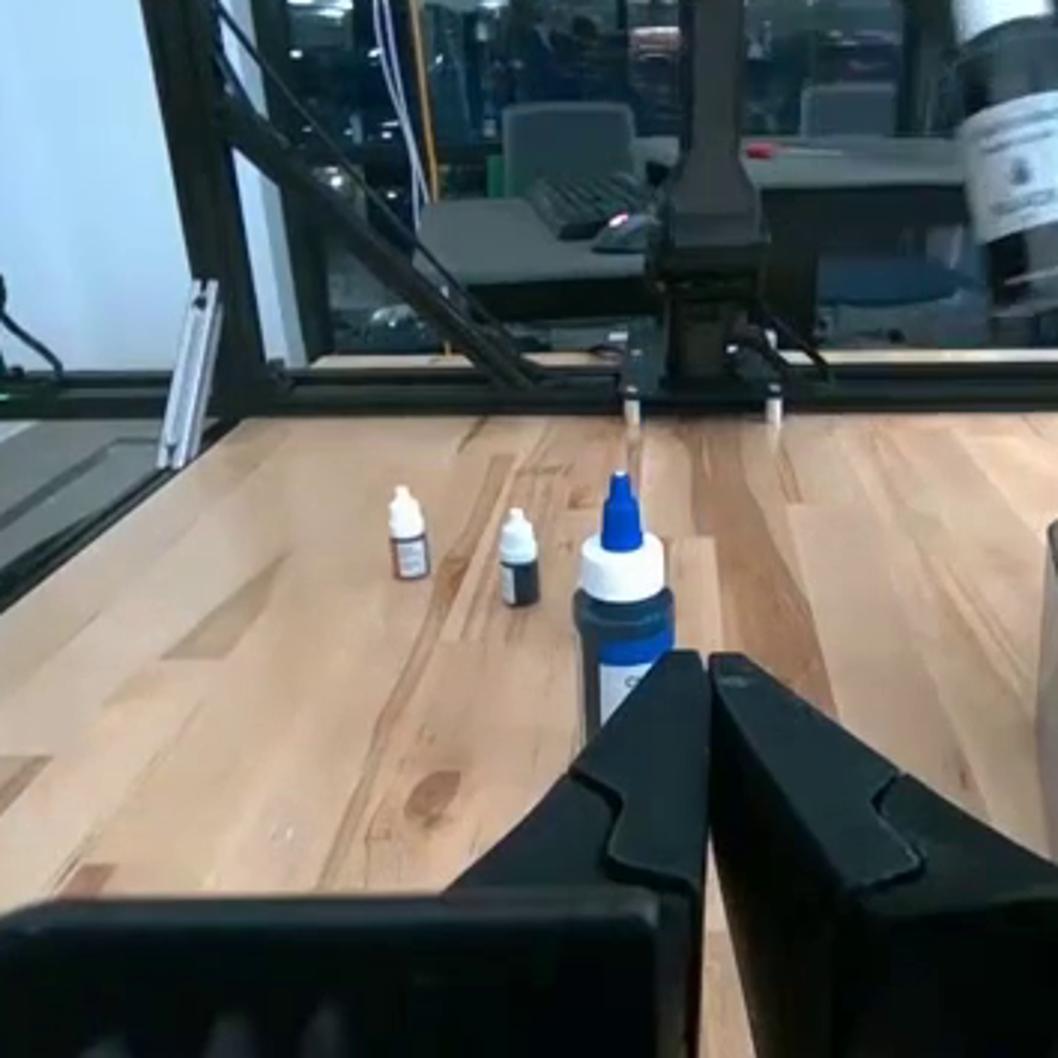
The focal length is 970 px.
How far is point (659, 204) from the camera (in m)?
0.699
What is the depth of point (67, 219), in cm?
328.3
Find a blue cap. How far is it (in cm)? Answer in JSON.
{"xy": [620, 539], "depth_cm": 31.4}
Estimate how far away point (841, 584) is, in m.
0.495
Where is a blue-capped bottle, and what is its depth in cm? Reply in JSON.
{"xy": [626, 608], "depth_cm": 31.4}
